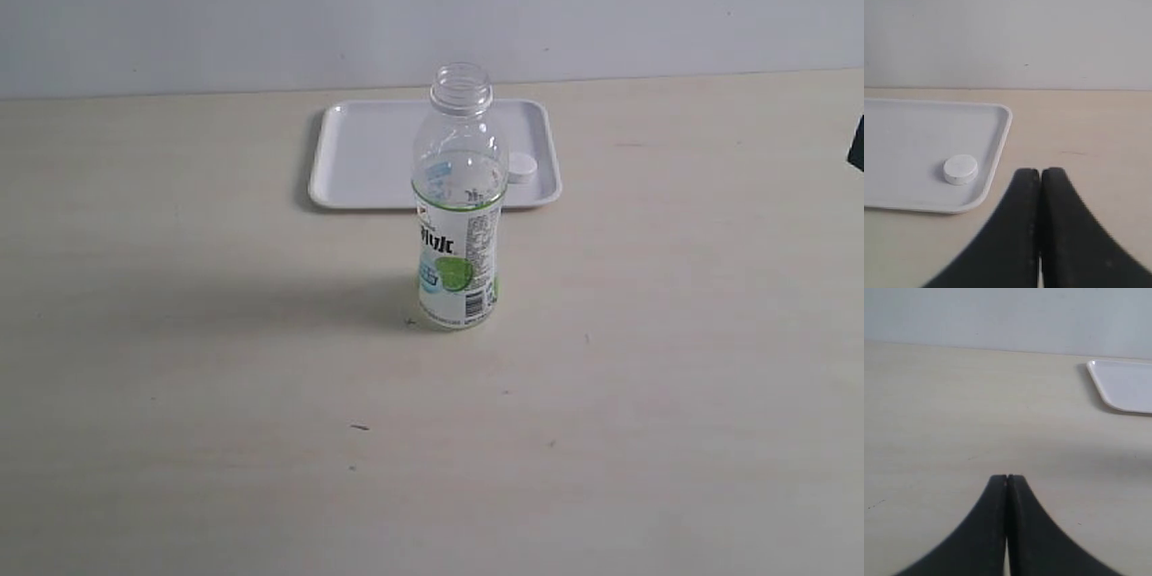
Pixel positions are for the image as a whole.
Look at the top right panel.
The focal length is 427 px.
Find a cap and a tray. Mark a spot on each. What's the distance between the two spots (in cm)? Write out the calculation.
Cap: pixel (961, 169), depth ≈ 50.3 cm
Tray: pixel (873, 142), depth ≈ 57.3 cm
Offset across the image ≈ 13.1 cm
Depth offset = 57.3 − 50.3 = 7.0 cm
Total distance = √(offset across the image² + depth offset²) = √(13.1² + 7.0²) = 14.9 cm
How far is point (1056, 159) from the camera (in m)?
0.53
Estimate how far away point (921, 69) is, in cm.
66.8
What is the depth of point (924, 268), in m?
0.41
